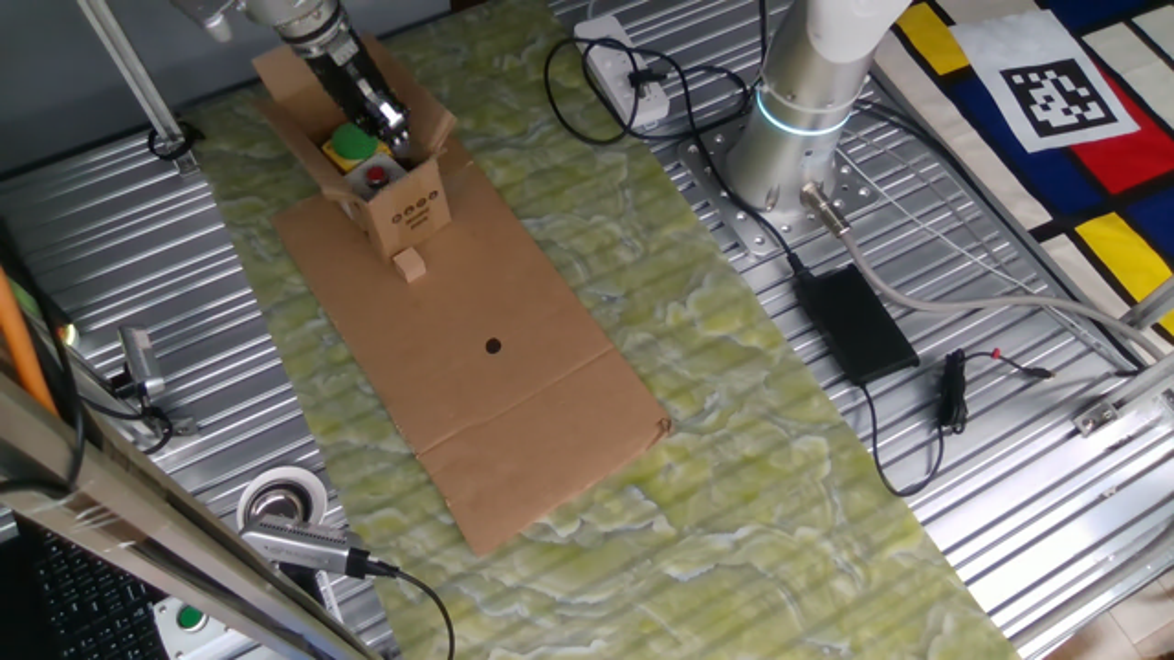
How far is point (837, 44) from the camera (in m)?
0.943
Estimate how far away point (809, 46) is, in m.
0.959
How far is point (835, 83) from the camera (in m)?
0.998
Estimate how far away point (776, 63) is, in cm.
102.1
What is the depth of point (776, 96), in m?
1.050
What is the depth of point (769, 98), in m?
1.065
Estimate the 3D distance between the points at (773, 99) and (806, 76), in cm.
7.0
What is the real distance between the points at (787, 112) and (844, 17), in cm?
16.6
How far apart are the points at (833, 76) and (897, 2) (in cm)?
11.3
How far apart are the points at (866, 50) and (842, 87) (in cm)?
5.5
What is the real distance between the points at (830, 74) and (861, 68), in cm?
4.0
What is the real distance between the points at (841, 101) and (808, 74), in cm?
6.8
